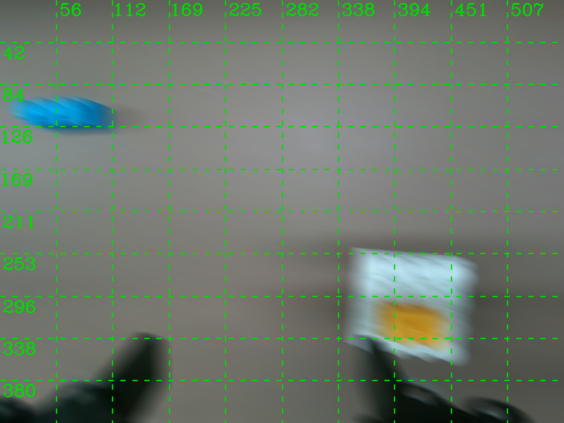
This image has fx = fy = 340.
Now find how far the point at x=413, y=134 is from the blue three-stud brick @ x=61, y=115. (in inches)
Somewhere around 17.8 inches.
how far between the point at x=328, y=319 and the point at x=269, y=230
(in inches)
It's about 5.6 inches.
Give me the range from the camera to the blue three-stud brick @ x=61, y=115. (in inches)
That's 17.5 inches.
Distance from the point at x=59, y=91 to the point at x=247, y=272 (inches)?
About 15.1 inches, straight-line.
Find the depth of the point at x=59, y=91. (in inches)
The depth is 19.7 inches.
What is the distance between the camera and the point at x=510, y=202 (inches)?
The camera is 15.8 inches from the point at x=510, y=202.
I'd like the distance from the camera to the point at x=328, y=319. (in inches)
Close to 18.0 inches.
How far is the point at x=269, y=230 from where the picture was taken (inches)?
It's roughly 18.1 inches from the lens.
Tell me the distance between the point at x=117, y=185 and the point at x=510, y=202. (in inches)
It's about 20.5 inches.
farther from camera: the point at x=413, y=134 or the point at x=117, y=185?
The point at x=117, y=185 is deeper.
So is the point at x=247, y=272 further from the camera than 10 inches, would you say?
Yes
